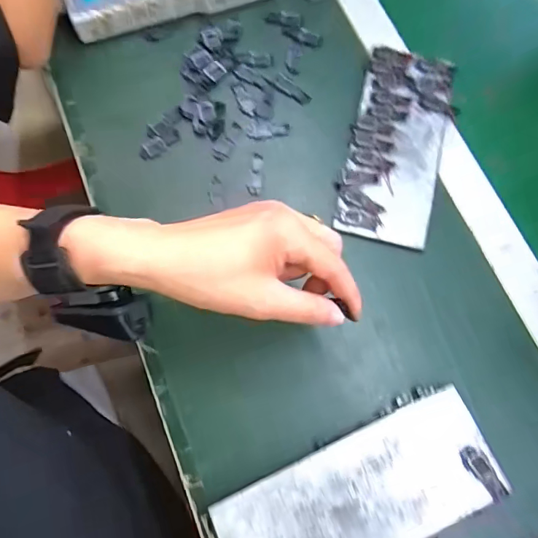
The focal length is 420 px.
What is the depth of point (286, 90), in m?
0.41
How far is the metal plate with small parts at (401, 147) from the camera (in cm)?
39.2
